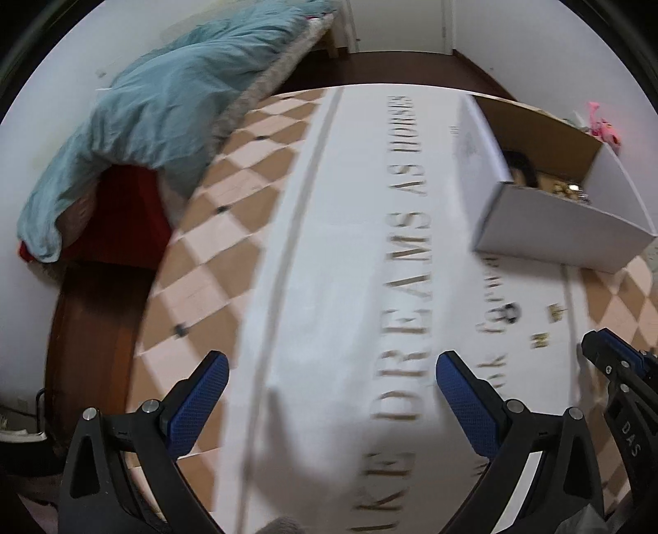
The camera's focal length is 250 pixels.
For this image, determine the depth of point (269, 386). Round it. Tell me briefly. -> Roughly 0.15 meters from the viewpoint.
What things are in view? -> Table with a printed runner, open box, small metallic pieces, black ring, bed with bedding, pink object, door, black grippers with blue pads.
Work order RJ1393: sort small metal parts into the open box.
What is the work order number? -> The work order number is RJ1393.
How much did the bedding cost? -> I can't tell the bedding's price from the photo.
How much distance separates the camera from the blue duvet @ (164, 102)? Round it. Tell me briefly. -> I'd estimate 0.22 meters.
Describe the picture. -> A wide-angle view shows black grippers with blue pads over a table with a checkered cloth and a text-printed runner, with an open white box on the right and a bed with blue bedding on the left.
